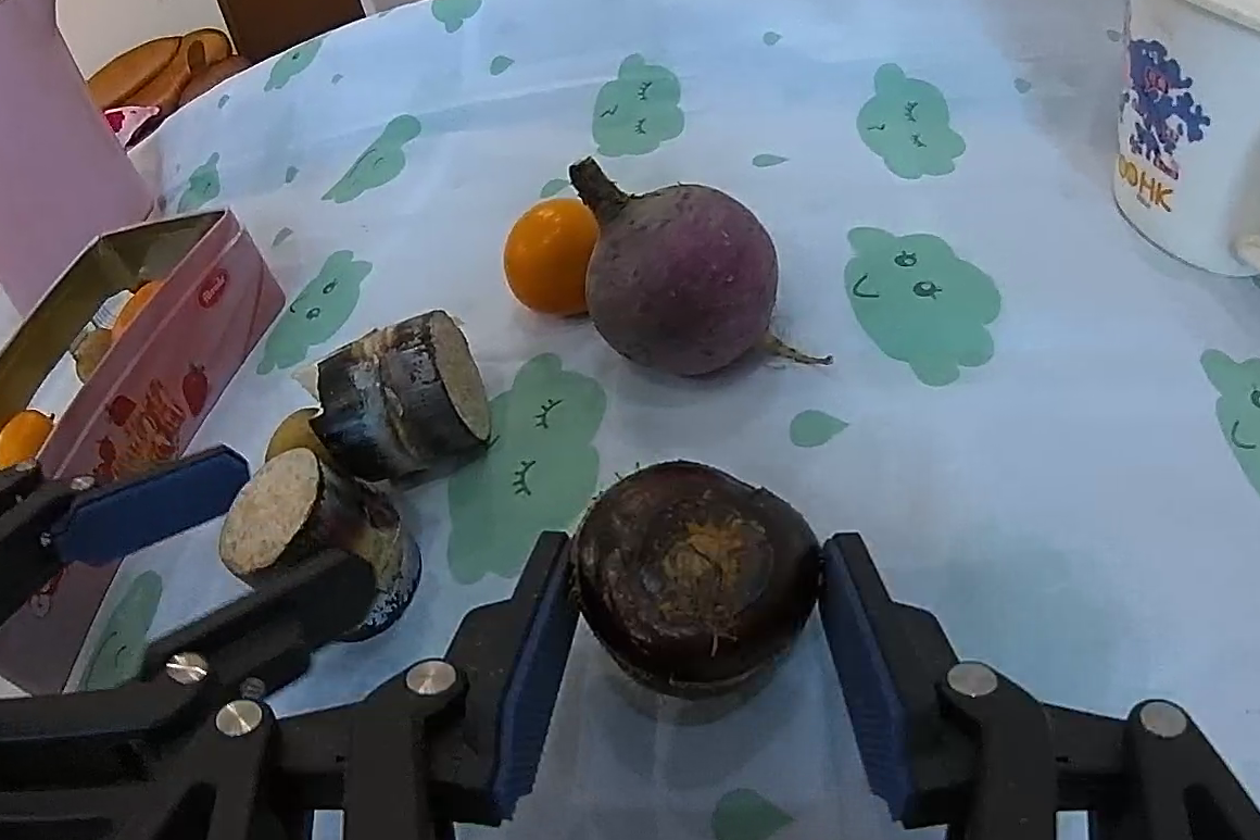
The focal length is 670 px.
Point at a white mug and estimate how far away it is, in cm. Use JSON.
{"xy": [1233, 127], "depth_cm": 14.0}
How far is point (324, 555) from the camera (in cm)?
11.2
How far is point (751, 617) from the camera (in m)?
0.101
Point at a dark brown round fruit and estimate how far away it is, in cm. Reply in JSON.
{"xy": [696, 573], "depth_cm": 10.4}
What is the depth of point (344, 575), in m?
0.114
